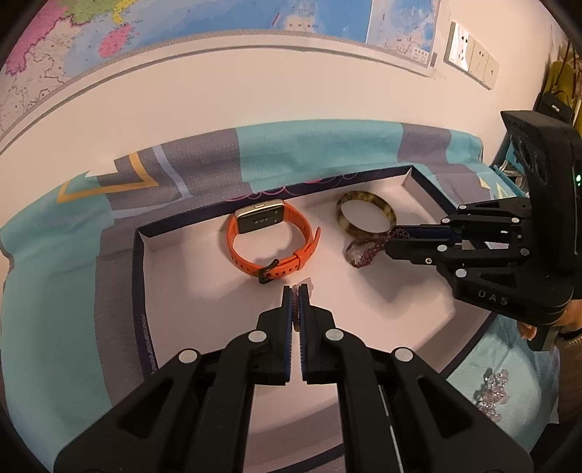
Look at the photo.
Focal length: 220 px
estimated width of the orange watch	6.8 cm
